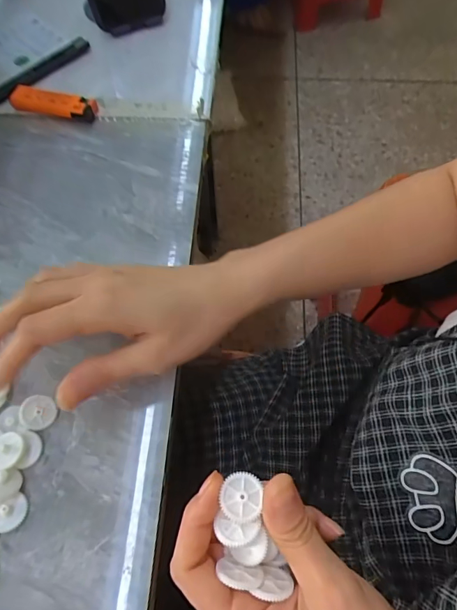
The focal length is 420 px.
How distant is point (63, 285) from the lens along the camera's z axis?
24.7 centimetres

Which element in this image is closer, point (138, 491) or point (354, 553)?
point (138, 491)

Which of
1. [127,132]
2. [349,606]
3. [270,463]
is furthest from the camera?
[127,132]

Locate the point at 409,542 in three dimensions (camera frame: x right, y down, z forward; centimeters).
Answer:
(10.7, 14.0, 24.7)

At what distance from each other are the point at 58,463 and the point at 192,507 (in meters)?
0.105

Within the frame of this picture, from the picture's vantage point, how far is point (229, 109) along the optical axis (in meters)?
1.517

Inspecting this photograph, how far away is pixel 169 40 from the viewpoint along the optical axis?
47.7 cm

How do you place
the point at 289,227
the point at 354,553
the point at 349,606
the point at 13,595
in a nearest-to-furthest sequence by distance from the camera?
1. the point at 349,606
2. the point at 13,595
3. the point at 354,553
4. the point at 289,227

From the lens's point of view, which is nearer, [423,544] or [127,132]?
[423,544]

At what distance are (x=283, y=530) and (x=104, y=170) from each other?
1.046 ft

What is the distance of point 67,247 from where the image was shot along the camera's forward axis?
1.096 feet

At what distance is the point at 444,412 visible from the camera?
0.232 meters

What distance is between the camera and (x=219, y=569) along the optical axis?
0.648ft

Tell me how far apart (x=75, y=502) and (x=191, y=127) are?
12.77 inches

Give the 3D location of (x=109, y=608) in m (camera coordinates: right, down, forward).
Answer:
(-0.064, 0.162, 0.223)

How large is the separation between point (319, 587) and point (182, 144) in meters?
0.347

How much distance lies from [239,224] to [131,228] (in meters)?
0.995

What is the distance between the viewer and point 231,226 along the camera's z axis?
1.301 meters

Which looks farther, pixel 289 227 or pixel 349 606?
pixel 289 227

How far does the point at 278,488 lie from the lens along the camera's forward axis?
189 mm

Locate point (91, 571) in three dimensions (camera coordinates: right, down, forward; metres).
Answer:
(-0.076, 0.147, 0.231)

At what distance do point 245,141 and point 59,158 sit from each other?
1.229m

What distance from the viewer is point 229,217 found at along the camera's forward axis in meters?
1.309
